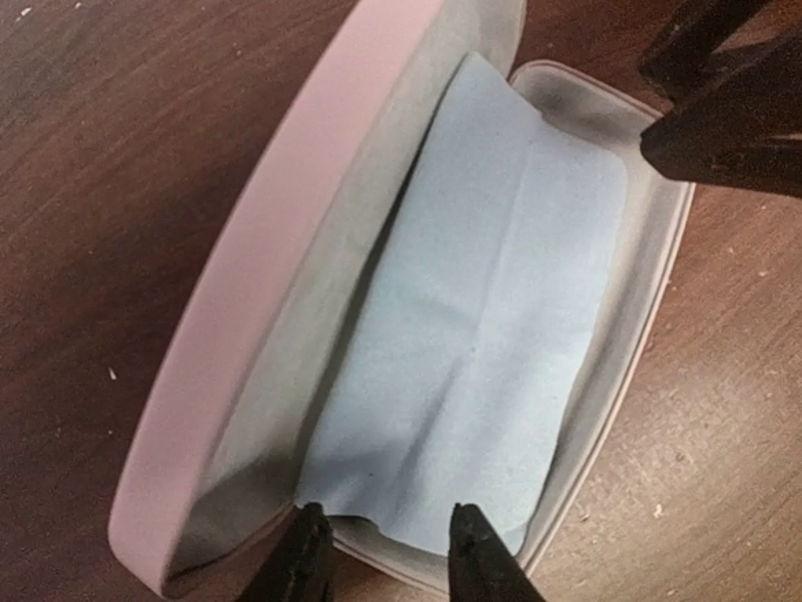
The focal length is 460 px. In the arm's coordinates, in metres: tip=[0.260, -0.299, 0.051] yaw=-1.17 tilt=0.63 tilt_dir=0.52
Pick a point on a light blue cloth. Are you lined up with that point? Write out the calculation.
Light blue cloth: pixel (445, 408)
Where the gripper would land if lowered vertically: (398, 498)
Gap right in the picture ≈ 0.013 m
Gap up in the picture ≈ 0.025 m
Picture right, in the arm's axes = (cos(yaw), sin(yaw)) = (cos(-1.17), sin(-1.17)) = (0.390, -0.921)
Picture up, in the arm's axes = (-sin(yaw), cos(yaw)) = (0.921, 0.390)
Move = gap right × picture right + gap up × picture up = 0.013 × (0.390, -0.921) + 0.025 × (0.921, 0.390) = (0.028, -0.002) m
Goal = tip + move = (0.260, -0.299) + (0.028, -0.002) = (0.288, -0.301) m
Length of the move = √(0.028² + (-0.002)²) = 0.028 m
Lined up (within 0.02 m)? 0.028 ≥ 0.02, so no
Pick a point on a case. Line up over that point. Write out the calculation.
Case: pixel (241, 388)
Where the gripper would land if lowered vertically: (398, 498)
Gap right in the picture ≈ -0.017 m
Gap up in the picture ≈ 0.032 m
Picture right, in the arm's axes = (cos(yaw), sin(yaw)) = (cos(-1.17), sin(-1.17)) = (0.390, -0.921)
Picture up, in the arm's axes = (-sin(yaw), cos(yaw)) = (0.921, 0.390)
Move = gap right × picture right + gap up × picture up = -0.017 × (0.390, -0.921) + 0.032 × (0.921, 0.390) = (0.023, 0.028) m
Goal = tip + move = (0.260, -0.299) + (0.023, 0.028) = (0.283, -0.271) m
Length of the move = √(0.023² + 0.028²) = 0.036 m
Already lined up (within 0.02 m)? 0.036 ≥ 0.02, so no
